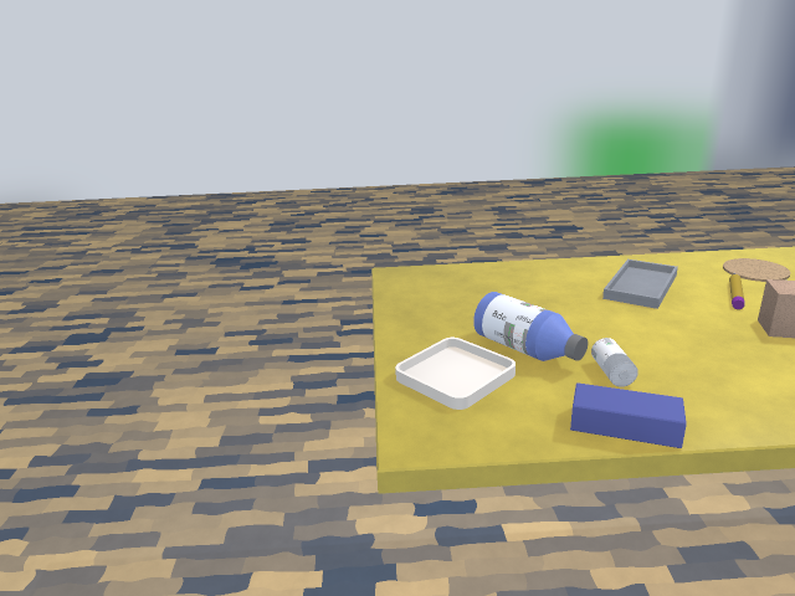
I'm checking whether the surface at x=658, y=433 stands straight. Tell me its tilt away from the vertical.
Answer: Around 0°.
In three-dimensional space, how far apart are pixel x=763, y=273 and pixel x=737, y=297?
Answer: Around 0.15 meters.
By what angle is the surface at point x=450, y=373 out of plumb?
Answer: Around 90°.
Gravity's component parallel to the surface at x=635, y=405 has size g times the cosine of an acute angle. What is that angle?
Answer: Around 90°.
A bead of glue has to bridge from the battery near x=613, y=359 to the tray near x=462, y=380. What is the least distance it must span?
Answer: Around 0.10 meters.
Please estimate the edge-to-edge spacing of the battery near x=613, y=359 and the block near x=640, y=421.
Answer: Around 0.05 meters.
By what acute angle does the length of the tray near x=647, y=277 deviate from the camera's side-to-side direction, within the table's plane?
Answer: Around 58°.
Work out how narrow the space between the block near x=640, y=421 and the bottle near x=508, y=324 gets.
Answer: Around 0.06 meters.
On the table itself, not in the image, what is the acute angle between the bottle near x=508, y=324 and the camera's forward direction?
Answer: Around 41°.
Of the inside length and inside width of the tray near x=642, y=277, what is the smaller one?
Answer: Around 0.07 meters.
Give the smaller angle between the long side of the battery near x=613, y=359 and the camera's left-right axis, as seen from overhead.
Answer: Around 86°.
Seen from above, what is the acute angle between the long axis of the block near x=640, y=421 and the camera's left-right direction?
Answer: Around 19°.
